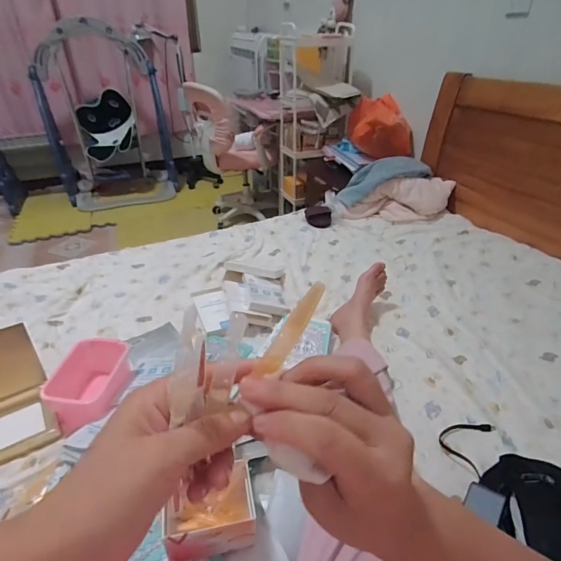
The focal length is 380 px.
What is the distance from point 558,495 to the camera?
548mm

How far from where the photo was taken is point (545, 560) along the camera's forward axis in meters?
0.261

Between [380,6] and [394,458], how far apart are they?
2.092 m

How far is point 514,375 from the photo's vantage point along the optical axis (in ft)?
2.670

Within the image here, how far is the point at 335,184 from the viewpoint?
1952 mm

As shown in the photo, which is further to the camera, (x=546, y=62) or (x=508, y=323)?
(x=546, y=62)

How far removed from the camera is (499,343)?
89.9cm

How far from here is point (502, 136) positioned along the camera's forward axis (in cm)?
135.8

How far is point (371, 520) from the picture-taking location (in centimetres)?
19.9

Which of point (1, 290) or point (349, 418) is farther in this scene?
point (1, 290)

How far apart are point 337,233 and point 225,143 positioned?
1162 millimetres

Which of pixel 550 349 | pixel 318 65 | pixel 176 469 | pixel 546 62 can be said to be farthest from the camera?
pixel 318 65

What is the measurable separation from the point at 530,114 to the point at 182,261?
1232 mm

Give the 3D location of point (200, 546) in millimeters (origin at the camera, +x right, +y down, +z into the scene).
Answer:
(-101, 334, 483)

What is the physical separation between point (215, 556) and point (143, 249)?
3.209 ft

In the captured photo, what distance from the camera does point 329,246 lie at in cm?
131.3

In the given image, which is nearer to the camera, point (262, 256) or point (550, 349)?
point (550, 349)

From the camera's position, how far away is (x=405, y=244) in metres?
1.316

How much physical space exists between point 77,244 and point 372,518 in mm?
2661

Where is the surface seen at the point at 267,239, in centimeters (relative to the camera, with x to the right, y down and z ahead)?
(-4.5, -14.5, 135.0)

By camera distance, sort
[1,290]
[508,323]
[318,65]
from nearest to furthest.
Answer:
[508,323]
[1,290]
[318,65]

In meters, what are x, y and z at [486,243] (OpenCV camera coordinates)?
(0.706, -0.126, 1.317)

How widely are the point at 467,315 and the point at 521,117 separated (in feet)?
2.583
